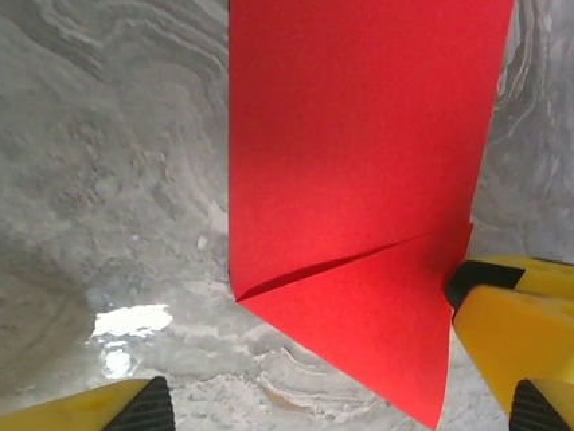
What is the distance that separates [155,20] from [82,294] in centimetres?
5.0

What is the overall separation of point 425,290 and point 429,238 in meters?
0.020

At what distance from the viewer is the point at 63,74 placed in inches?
3.34

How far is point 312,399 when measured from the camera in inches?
6.13

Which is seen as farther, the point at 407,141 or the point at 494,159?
the point at 494,159

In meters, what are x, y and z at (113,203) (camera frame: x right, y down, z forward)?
(-0.031, -0.002, 0.097)

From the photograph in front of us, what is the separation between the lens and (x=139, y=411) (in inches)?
3.29

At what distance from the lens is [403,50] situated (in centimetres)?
13.0

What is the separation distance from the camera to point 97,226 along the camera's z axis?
97 mm

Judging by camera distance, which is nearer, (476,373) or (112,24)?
(112,24)

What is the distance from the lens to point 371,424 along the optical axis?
18.4cm

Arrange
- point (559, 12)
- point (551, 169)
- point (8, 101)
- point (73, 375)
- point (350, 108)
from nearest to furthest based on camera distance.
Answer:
1. point (8, 101)
2. point (73, 375)
3. point (350, 108)
4. point (559, 12)
5. point (551, 169)

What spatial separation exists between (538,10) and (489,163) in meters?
0.053

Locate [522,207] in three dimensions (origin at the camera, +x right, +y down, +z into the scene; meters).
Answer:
(0.095, -0.003, 0.205)

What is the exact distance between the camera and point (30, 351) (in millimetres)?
96

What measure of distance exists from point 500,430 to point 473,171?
0.176 m

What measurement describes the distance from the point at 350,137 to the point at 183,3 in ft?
0.170

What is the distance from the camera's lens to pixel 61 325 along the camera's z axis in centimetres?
9.9

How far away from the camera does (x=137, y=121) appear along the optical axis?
95 millimetres

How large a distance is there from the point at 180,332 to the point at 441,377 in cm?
12.7

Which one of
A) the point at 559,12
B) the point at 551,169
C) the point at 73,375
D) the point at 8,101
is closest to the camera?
the point at 8,101

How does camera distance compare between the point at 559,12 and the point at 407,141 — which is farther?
the point at 559,12

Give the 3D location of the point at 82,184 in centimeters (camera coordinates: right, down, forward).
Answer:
(-3.4, -0.5, 9.3)
